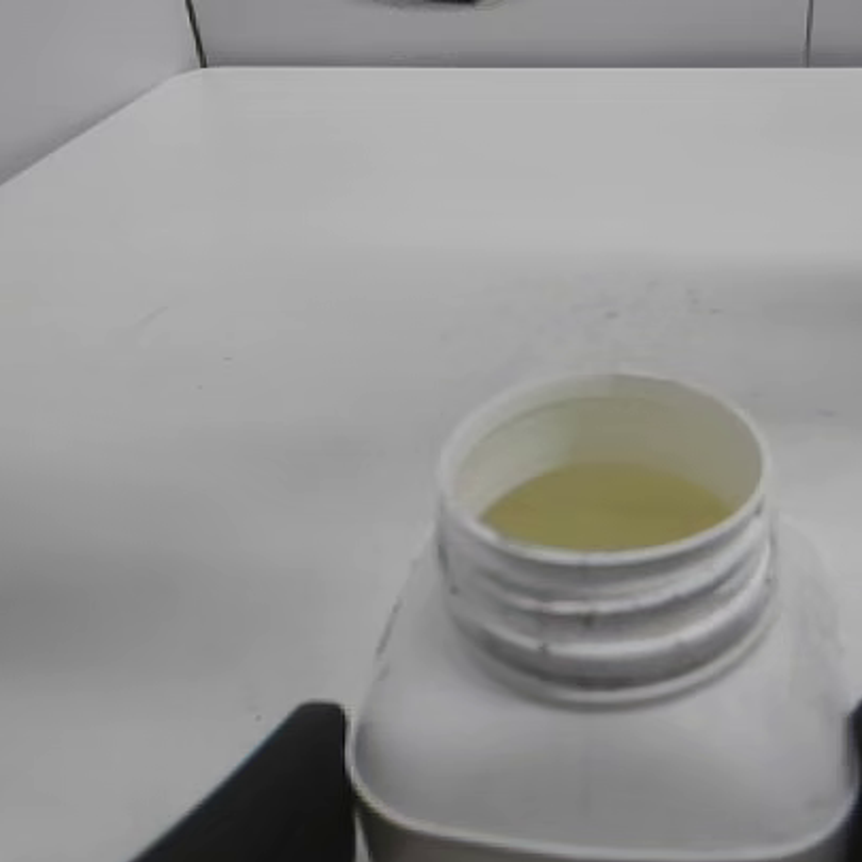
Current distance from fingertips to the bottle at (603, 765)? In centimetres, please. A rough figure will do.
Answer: Around 2cm, I'd say.
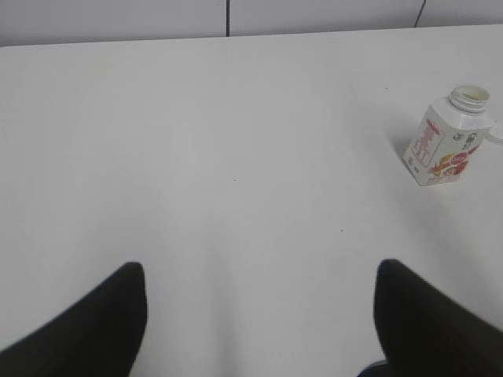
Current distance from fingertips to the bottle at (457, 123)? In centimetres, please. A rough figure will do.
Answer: Around 34cm, I'd say.
